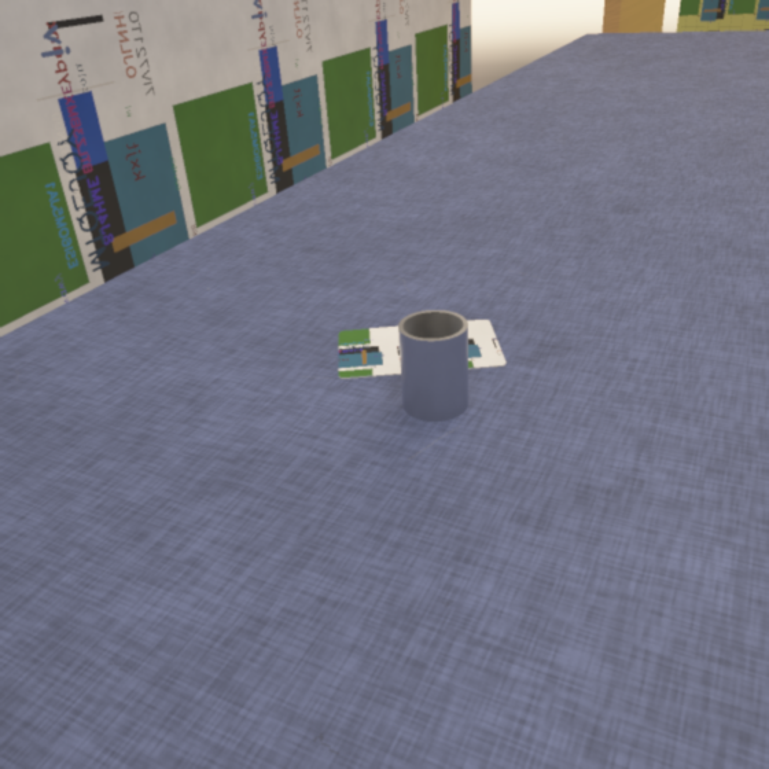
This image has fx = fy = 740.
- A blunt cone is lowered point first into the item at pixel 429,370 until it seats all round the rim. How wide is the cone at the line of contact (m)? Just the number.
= 0.03
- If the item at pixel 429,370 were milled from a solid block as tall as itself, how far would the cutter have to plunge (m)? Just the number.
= 0.04
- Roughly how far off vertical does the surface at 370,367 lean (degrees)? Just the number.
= 90
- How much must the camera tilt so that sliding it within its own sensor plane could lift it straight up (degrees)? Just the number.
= 31
